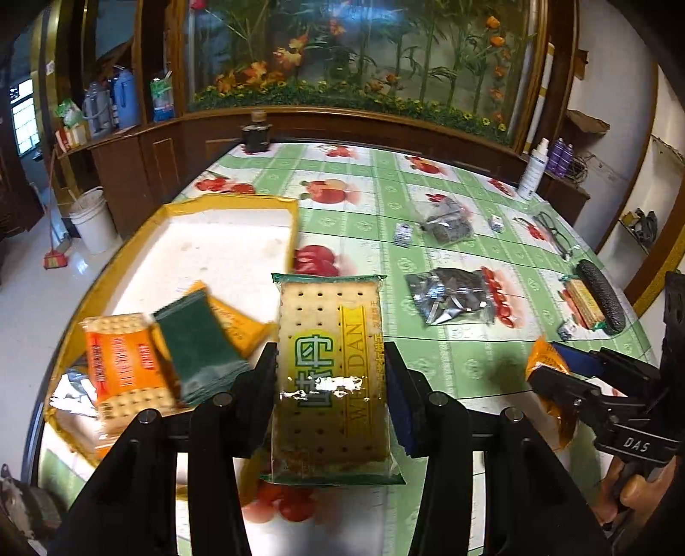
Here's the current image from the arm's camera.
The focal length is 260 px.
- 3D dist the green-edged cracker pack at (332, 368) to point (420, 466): 12 cm
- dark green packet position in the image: (198, 347)
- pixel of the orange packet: (237, 323)
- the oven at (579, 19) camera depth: oven not found
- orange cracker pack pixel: (122, 364)
